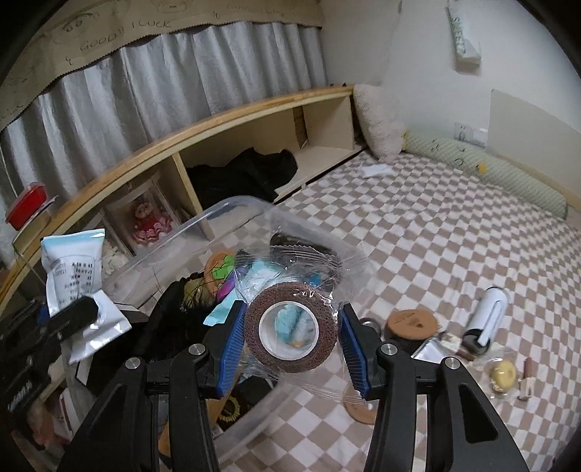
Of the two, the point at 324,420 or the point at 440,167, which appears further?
the point at 440,167

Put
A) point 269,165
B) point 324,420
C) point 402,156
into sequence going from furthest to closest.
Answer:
1. point 402,156
2. point 269,165
3. point 324,420

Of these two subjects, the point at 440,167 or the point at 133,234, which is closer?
the point at 133,234

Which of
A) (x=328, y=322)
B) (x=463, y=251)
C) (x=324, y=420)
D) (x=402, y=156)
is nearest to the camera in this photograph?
(x=328, y=322)

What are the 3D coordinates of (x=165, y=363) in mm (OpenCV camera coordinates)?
(-49, 44, 69)

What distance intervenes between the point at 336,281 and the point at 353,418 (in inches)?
8.83

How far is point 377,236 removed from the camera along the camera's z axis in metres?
0.52

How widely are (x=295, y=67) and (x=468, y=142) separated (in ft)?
2.81

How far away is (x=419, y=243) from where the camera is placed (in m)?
0.49

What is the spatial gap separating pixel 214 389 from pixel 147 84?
2.637 feet

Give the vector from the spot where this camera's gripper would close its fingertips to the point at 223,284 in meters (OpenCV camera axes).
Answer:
(-0.089, 0.008, 0.145)

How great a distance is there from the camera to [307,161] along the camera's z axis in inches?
32.57

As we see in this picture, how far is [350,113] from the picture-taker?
28.67 inches

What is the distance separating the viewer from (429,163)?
2.471ft

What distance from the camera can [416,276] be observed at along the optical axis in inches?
17.08

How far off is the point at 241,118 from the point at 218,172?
187 millimetres

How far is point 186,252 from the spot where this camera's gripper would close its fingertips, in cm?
28.1

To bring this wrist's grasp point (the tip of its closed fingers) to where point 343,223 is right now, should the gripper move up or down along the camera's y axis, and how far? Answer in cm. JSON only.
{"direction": "up", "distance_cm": 10.3}

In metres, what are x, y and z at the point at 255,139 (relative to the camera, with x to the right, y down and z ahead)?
(-0.142, -0.422, 0.780)

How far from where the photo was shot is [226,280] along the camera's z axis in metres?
0.28

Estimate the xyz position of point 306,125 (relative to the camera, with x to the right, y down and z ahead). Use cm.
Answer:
(6.2, -56.1, 89.9)

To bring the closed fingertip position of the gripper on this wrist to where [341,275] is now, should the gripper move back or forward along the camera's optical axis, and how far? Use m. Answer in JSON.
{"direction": "forward", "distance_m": 0.116}

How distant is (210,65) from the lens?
55.1 cm

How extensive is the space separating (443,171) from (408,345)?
2.440 feet

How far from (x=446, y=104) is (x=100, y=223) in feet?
4.49

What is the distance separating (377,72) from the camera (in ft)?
2.46

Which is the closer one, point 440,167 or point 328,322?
point 328,322
